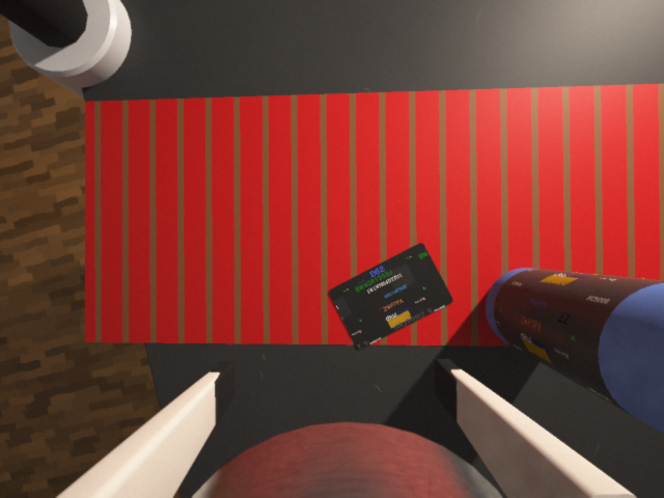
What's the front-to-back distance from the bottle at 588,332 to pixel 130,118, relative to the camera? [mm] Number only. 128
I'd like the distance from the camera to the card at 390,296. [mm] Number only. 266
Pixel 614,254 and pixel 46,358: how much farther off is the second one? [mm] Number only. 936
